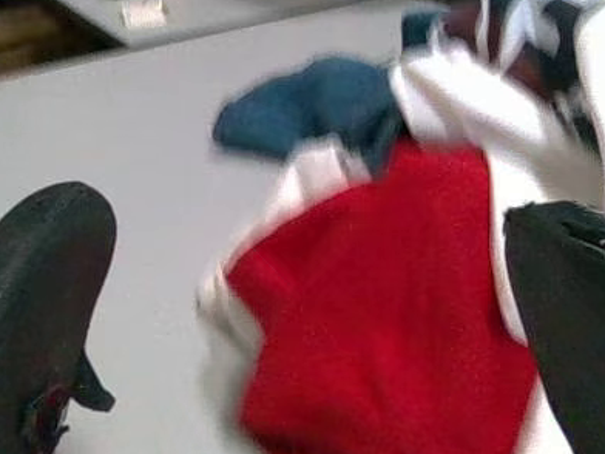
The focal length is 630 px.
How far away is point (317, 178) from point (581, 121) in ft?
0.409

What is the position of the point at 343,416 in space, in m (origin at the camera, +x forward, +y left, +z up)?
(0.206, -0.012, -0.059)

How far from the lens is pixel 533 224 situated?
0.303 feet

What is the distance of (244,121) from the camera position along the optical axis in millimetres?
453

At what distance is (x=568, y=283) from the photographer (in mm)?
85

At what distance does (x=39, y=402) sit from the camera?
7.4 cm

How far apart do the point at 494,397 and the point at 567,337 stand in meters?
0.125

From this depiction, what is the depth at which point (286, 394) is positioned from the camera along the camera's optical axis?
219mm

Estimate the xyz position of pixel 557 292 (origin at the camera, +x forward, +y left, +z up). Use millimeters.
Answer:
(88, -34, -9)

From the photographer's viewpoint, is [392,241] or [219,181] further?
[219,181]

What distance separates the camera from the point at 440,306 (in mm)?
219

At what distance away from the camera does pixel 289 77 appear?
48.3 centimetres

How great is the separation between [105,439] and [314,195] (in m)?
0.142

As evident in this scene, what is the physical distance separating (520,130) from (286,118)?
0.746 ft

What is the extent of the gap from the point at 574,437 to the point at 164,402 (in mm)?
213

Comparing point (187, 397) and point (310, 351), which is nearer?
point (310, 351)

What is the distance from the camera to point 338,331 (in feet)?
0.740

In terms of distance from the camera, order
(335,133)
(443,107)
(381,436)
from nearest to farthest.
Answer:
(381,436)
(443,107)
(335,133)

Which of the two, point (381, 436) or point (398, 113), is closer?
point (381, 436)

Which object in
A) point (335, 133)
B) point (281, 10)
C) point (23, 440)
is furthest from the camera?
point (281, 10)

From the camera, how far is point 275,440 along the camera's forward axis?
0.749ft

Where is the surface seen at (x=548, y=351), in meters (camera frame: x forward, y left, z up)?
(0.094, -0.035, -0.018)

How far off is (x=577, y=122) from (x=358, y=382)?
0.128m
